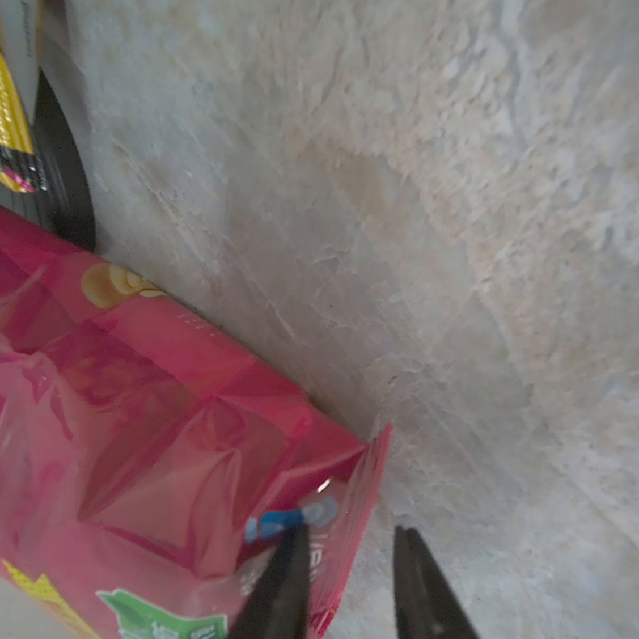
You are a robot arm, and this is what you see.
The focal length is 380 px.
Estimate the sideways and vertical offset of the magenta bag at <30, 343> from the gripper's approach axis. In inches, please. To center the magenta bag at <30, 343> on the tool axis, the gripper moves 4 in left and 1 in up.
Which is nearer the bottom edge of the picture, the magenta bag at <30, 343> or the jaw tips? The jaw tips are closer to the bottom edge than the magenta bag at <30, 343>.
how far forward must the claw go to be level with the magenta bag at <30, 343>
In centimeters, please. Depth-wise, along the approach, the magenta bag at <30, 343> lies in front of the fingers by 4 cm.
